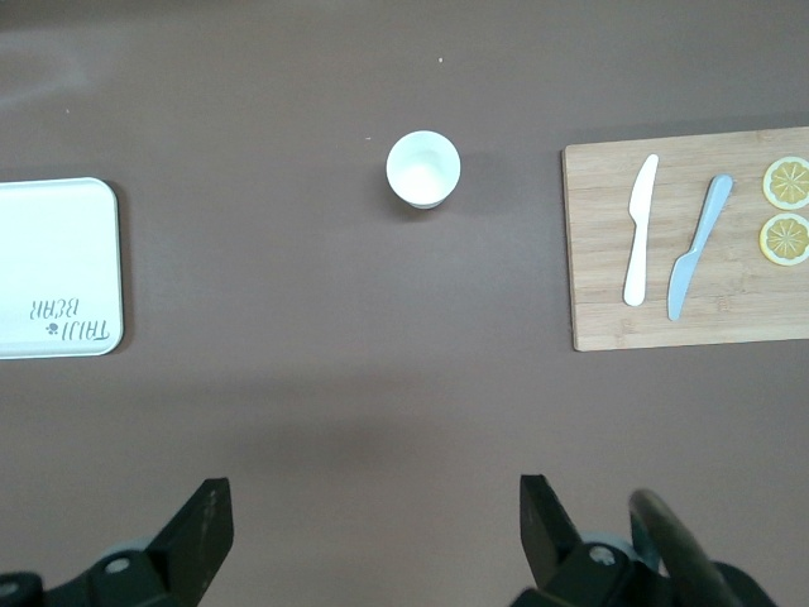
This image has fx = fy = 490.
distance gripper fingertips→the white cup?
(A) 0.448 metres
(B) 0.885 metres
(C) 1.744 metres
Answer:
(A)
